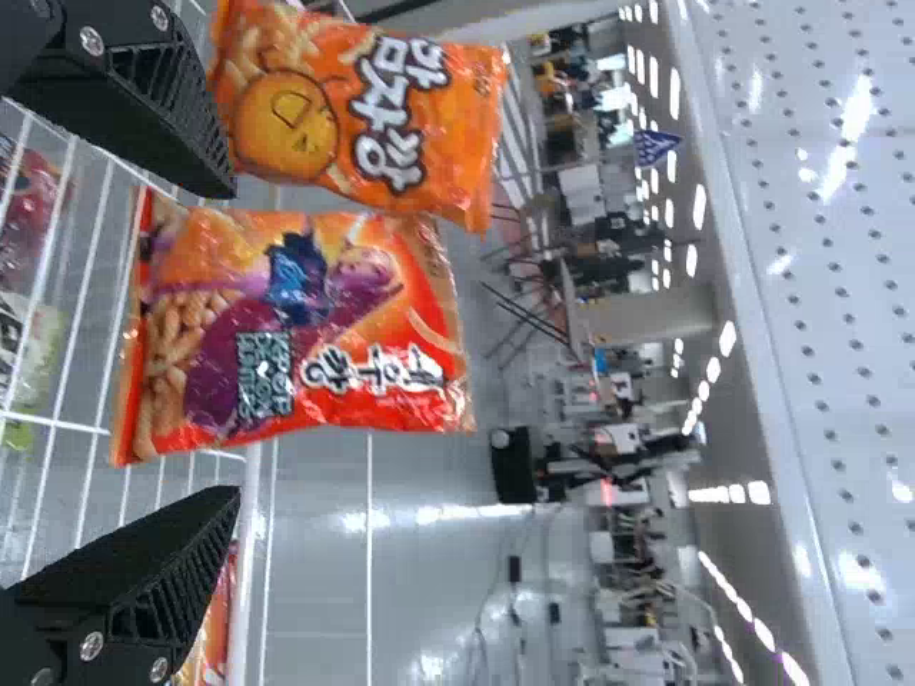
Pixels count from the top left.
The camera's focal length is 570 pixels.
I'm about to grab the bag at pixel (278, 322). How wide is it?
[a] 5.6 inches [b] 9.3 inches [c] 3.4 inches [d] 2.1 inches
a
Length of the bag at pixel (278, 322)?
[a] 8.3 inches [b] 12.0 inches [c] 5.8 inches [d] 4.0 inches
a
